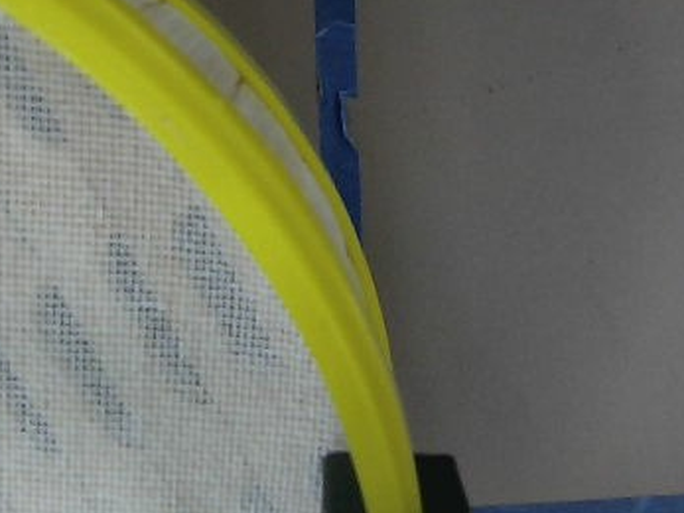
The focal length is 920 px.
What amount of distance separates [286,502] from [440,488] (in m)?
0.031

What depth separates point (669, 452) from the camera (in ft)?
0.847

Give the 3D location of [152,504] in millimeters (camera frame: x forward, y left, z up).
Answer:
(174, 35, -46)

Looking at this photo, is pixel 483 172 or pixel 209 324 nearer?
pixel 209 324

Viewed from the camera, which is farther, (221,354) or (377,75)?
(377,75)

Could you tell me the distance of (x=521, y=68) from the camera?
0.229 m

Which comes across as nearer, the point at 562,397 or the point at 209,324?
the point at 209,324

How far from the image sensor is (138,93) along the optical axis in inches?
4.51

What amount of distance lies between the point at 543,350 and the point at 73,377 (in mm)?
129

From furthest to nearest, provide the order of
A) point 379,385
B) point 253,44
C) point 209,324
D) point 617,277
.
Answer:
point 617,277, point 253,44, point 209,324, point 379,385

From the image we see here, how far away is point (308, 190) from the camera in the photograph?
0.134 metres

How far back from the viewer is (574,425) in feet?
0.834

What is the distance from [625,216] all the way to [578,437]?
0.203 ft

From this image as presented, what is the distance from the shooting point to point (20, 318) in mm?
167

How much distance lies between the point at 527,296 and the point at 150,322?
0.116 meters

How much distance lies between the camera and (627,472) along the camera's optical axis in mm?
259

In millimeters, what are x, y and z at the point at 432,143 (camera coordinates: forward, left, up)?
(233, -23, 29)

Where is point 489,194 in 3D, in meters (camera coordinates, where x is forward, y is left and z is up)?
(0.237, -0.038, 0.016)

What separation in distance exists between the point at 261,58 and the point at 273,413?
100 millimetres

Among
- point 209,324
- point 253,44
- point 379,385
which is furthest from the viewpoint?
point 253,44

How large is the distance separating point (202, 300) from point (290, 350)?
0.060ft

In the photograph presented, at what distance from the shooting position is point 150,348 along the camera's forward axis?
165 mm

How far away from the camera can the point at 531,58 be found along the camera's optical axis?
0.229m
